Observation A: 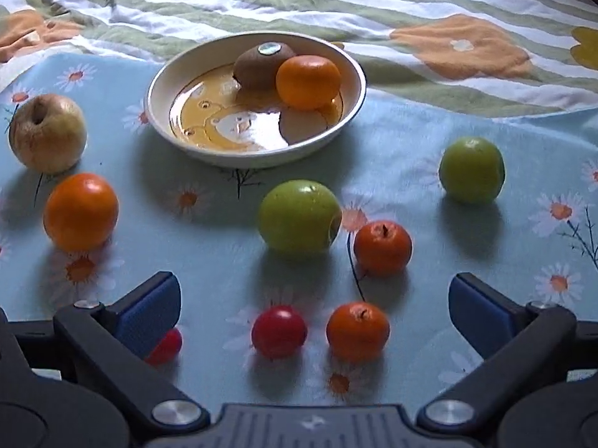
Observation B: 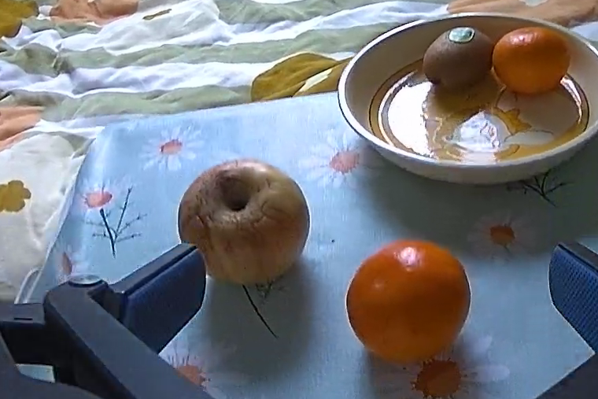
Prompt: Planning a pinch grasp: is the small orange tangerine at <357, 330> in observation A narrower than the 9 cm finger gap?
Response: yes

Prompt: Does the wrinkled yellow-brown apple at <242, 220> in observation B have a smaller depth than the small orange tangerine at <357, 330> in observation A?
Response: no

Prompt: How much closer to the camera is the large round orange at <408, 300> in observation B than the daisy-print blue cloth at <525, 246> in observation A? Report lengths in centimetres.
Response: 6.6 cm

